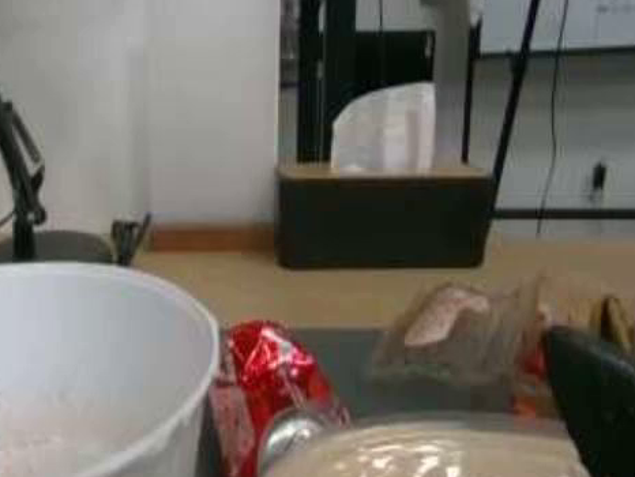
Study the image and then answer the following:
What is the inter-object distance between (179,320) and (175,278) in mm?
335

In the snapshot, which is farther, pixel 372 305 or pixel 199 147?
pixel 199 147

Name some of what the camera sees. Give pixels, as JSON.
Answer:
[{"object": "crushed red can", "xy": [263, 394]}]

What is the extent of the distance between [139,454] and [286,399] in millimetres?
190

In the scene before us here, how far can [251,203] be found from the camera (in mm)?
800

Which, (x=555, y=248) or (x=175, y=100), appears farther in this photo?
(x=555, y=248)

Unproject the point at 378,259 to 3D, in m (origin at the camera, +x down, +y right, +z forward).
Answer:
(0.020, 0.063, 0.757)

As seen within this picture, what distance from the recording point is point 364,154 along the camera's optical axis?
2.530 feet

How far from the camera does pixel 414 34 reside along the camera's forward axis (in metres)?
2.75

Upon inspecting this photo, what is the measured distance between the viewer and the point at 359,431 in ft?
1.04

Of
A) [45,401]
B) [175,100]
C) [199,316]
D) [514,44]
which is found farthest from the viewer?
[514,44]

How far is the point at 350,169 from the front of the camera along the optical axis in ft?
2.48

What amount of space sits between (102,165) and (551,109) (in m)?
2.42

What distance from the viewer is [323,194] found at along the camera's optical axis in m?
0.73

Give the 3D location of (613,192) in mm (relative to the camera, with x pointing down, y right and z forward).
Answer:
(-131, 1217, 3063)

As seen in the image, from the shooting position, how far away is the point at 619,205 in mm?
3078

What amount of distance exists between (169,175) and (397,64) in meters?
2.10

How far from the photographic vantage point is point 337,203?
735 millimetres
